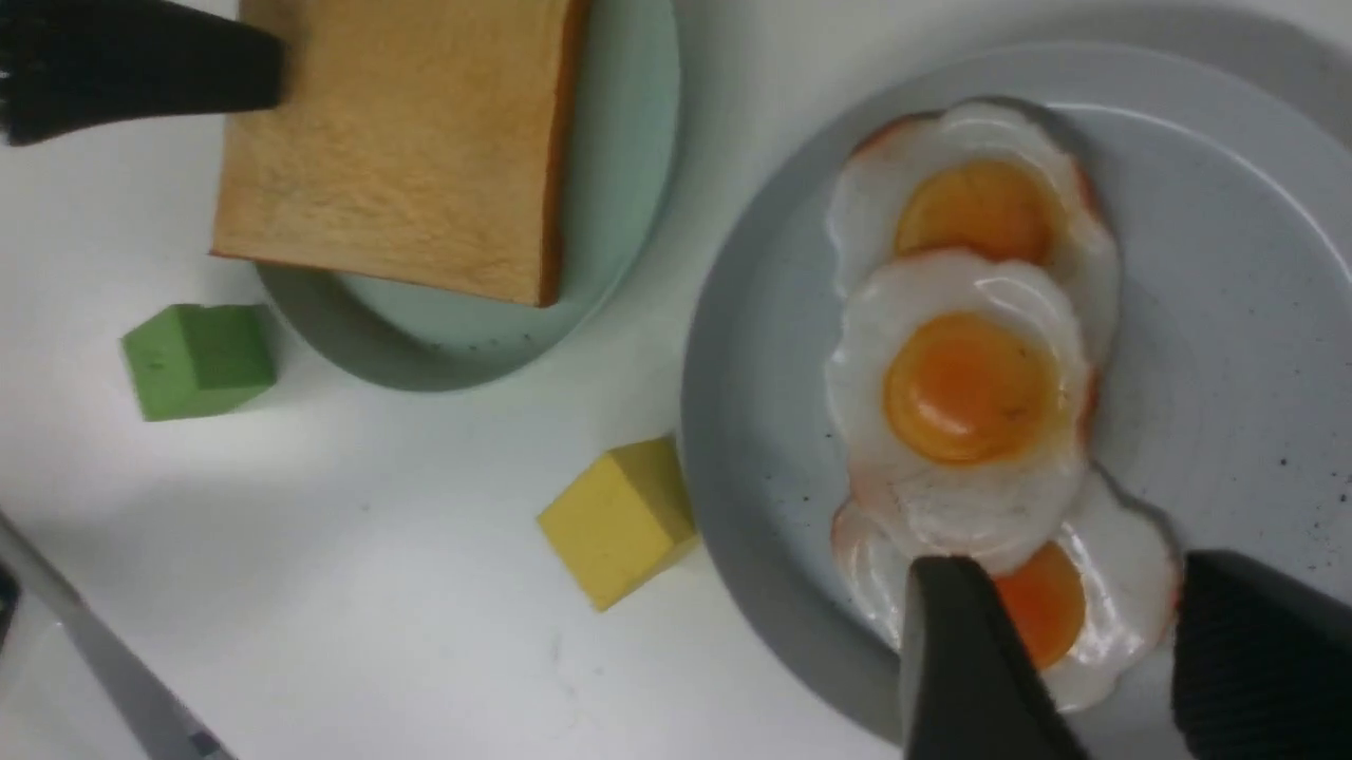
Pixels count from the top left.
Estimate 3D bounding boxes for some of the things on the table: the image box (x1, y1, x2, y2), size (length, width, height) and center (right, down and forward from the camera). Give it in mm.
- yellow cube: [538, 438, 697, 611], [39, 36, 36], [-11, 42, 293] mm

